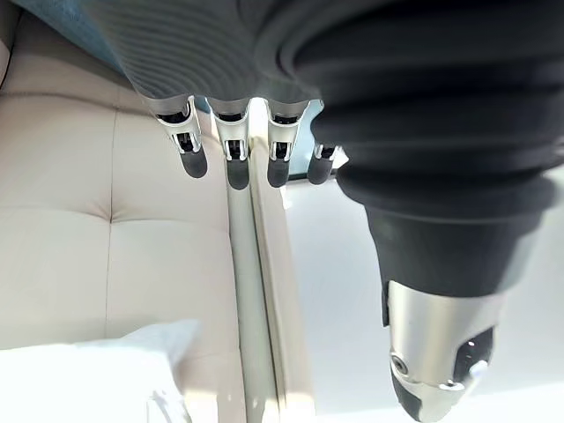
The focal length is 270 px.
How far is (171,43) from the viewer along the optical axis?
70 millimetres

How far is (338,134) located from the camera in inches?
2.57

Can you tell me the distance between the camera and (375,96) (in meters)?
0.06

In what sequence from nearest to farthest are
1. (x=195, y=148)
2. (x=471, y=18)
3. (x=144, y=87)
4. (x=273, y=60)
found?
(x=471, y=18) < (x=273, y=60) < (x=144, y=87) < (x=195, y=148)

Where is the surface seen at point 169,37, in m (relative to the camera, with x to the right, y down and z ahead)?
(-0.030, -0.046, 0.068)

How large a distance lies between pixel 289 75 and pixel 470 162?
0.160 ft

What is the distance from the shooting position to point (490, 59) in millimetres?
48

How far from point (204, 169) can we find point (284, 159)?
5.3 cm

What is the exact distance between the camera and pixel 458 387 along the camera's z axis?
9.1 centimetres

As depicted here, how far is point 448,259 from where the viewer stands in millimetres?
63

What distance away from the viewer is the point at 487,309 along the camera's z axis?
77 mm

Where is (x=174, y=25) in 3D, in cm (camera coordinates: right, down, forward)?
(-2.7, -4.6, 6.3)

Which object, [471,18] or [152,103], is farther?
[152,103]

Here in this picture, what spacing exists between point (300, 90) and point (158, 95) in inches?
2.28

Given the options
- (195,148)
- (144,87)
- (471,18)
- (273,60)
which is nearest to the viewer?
(471,18)

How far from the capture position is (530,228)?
0.06 meters

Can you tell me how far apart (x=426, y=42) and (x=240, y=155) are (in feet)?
0.48

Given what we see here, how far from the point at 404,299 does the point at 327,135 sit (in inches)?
2.10

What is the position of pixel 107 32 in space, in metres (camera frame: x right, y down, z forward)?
(-0.043, -0.044, 0.062)

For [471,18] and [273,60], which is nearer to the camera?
[471,18]

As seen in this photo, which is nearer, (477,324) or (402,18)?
(402,18)

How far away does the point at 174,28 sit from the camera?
0.06m
